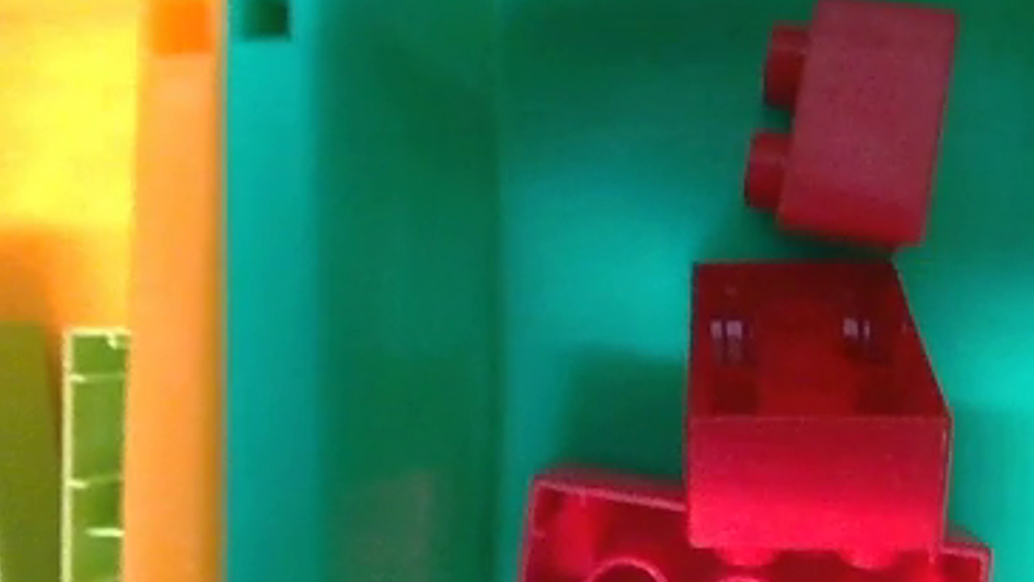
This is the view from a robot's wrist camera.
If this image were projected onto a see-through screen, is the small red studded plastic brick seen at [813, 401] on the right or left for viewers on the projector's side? right
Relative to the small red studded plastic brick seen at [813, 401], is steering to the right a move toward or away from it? toward
